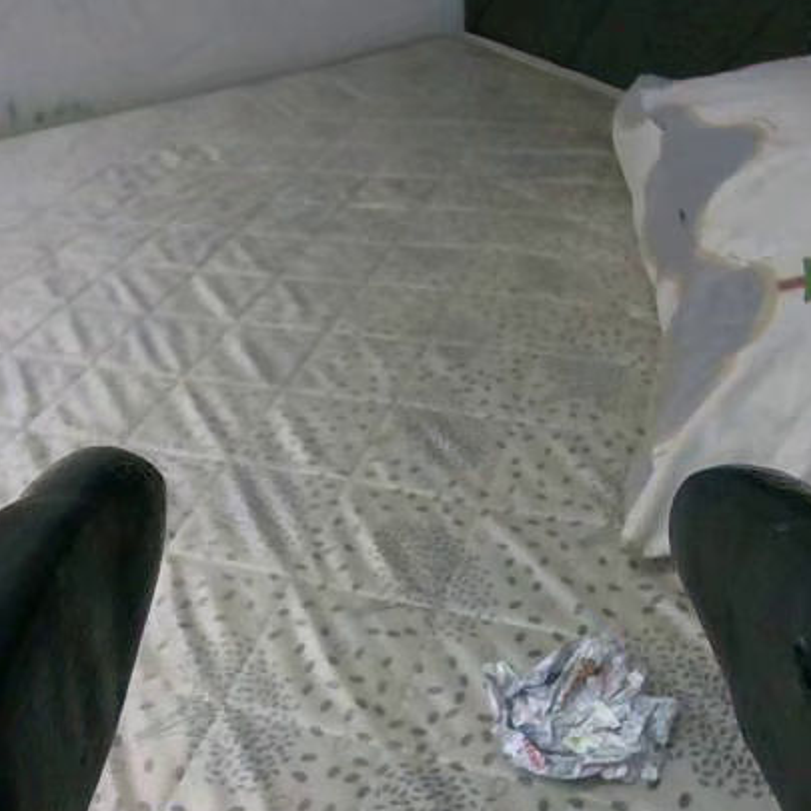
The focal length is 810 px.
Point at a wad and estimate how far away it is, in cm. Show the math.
Position in the image: (583, 703)
Edge pixels: (491, 704), (675, 713)
Size in the image = √((675 - 491)² + (713 - 704)²) = 184 px
Physical size ≈ 9.4 cm
Depth = focal length × physical size / size in the image = 810 × 9.4 / 184 = 41.4 cm
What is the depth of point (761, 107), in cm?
67.8
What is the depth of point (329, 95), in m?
1.243
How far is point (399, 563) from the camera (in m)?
0.528
